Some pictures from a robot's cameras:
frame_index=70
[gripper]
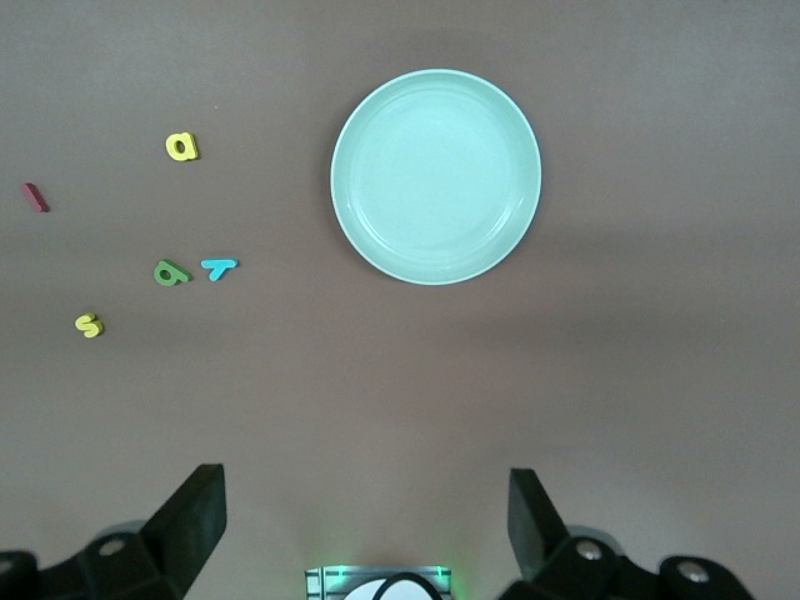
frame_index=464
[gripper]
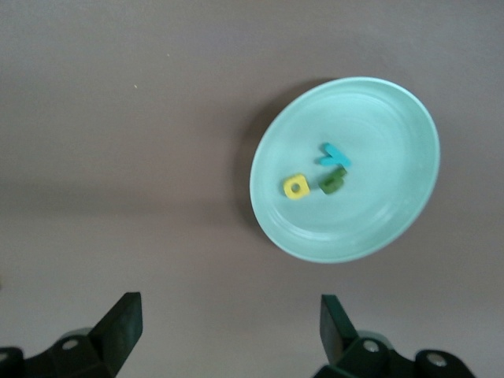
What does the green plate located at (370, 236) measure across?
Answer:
197 millimeters
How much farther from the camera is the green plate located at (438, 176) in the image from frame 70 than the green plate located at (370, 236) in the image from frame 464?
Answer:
120 millimeters
